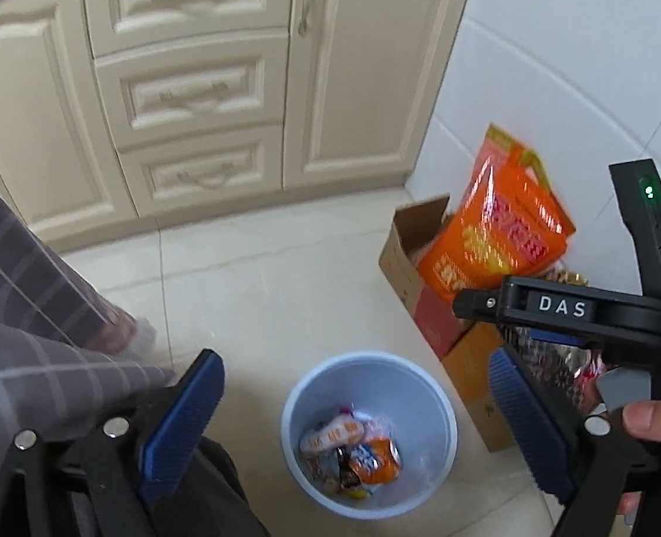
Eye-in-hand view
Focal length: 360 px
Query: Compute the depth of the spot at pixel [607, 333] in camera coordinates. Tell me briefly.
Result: The z-distance from the camera to the spot at pixel [607, 333] is 0.13 m.
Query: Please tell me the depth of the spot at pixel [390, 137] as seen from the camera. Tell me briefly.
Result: The distance between the lens and the spot at pixel [390, 137] is 0.94 m.
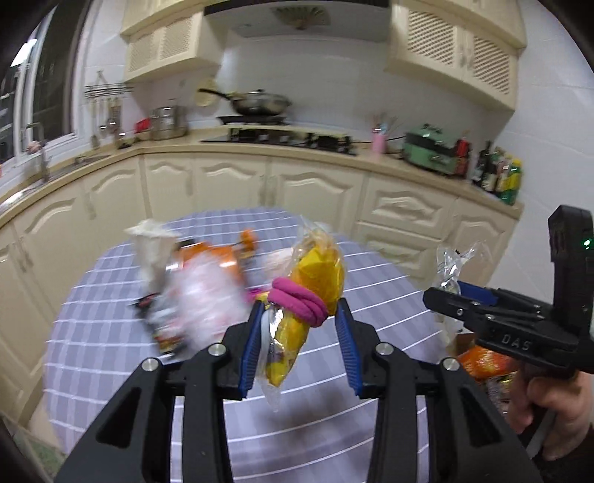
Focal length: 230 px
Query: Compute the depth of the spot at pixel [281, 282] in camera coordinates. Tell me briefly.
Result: The z-distance from the camera to the spot at pixel [281, 282] is 0.11 m.
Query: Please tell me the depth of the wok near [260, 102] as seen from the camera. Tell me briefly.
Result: The distance between the lens and the wok near [260, 102] is 0.98 m.
